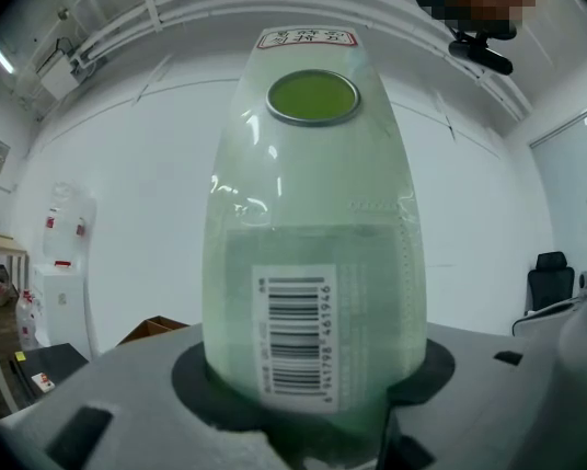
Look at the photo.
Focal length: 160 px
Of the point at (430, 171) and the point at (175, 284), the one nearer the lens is the point at (175, 284).
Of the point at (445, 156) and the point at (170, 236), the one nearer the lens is the point at (170, 236).
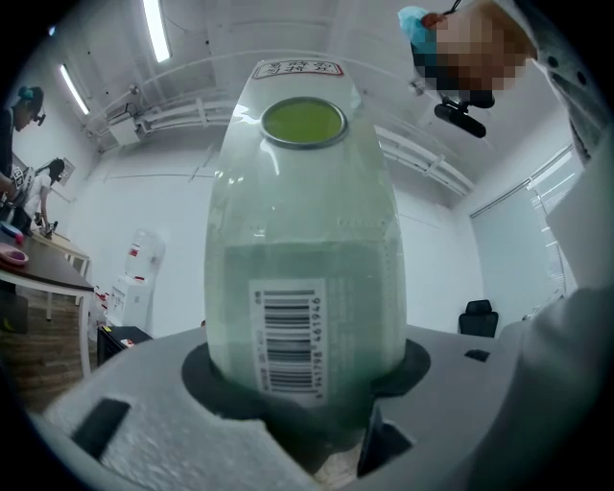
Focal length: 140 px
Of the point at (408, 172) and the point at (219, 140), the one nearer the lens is the point at (219, 140).
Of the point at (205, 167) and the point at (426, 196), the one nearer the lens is the point at (205, 167).
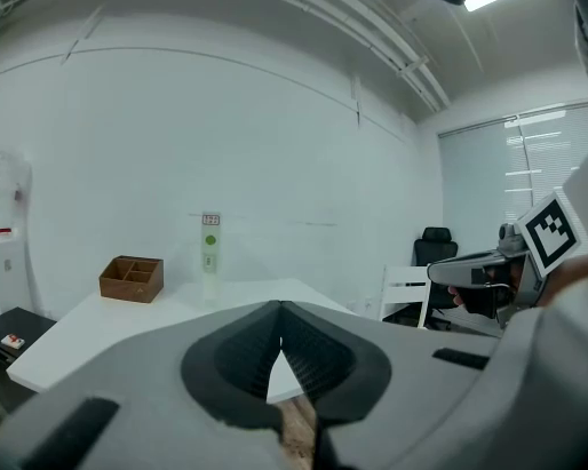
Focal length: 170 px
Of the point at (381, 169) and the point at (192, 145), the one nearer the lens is the point at (192, 145).
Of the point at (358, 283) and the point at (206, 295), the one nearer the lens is the point at (206, 295).
